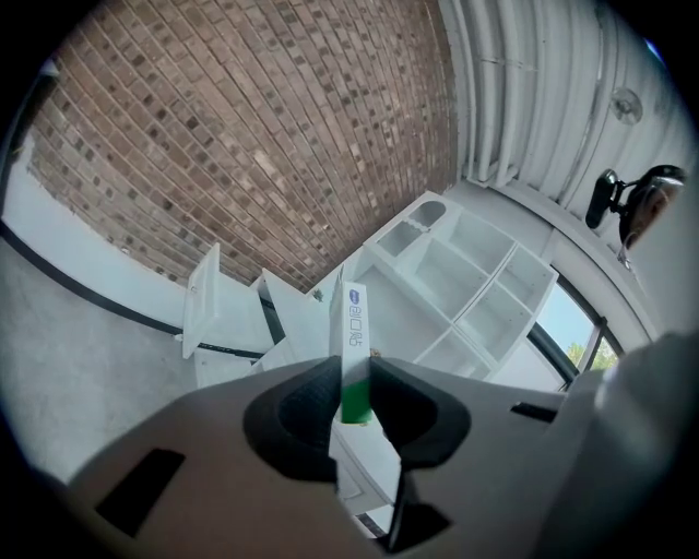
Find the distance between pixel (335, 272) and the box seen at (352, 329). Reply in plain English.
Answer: It comes to 969 mm.
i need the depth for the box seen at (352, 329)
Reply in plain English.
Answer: 111 mm from the camera.
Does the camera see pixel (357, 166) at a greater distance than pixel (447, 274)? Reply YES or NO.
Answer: NO
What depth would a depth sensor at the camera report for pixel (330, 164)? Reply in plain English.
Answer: Somewhere near 723 mm.
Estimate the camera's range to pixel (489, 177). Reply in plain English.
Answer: Maybe 1076 mm.
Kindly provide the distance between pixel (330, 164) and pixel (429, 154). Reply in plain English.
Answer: Estimated: 833 mm.
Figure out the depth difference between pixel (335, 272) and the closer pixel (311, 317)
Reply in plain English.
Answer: Pixel (335, 272) sits 208 mm further back.
